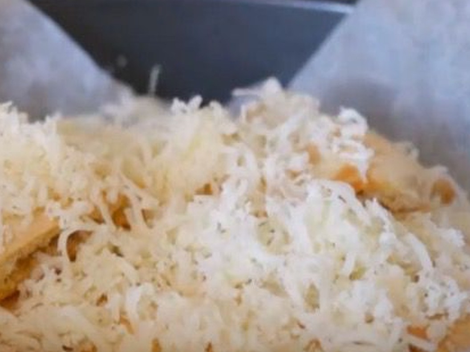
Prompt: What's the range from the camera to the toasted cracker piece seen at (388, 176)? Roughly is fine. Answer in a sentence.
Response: The toasted cracker piece seen at (388, 176) sits 54 cm from the camera.

